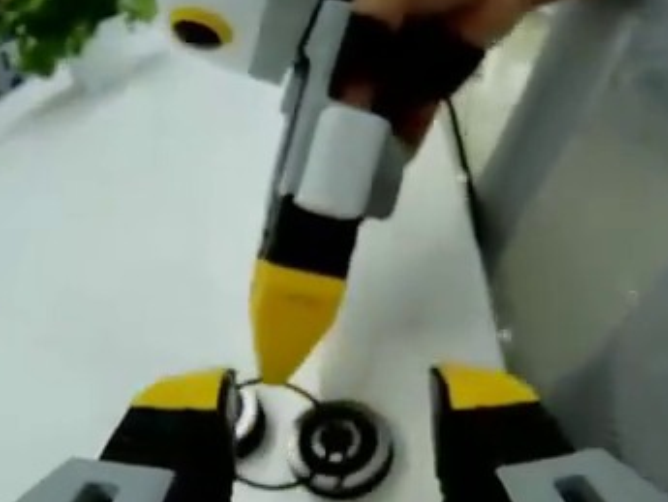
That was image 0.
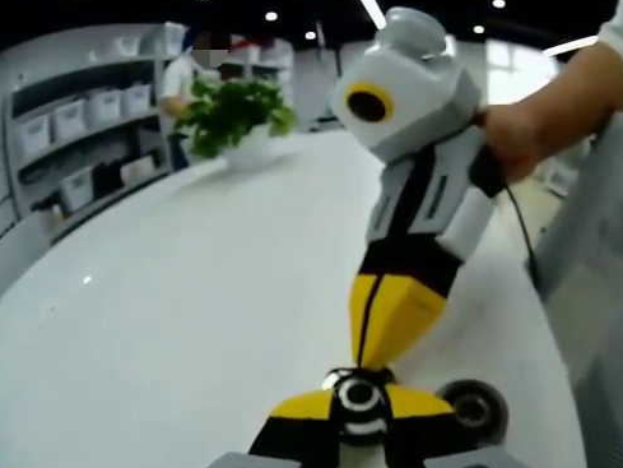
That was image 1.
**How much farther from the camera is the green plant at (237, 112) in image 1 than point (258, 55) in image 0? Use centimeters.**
51.1 cm

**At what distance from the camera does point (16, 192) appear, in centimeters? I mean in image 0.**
About 39.4 cm

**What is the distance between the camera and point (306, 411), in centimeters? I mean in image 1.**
About 8.3 cm

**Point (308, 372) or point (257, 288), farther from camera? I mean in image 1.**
Point (257, 288)

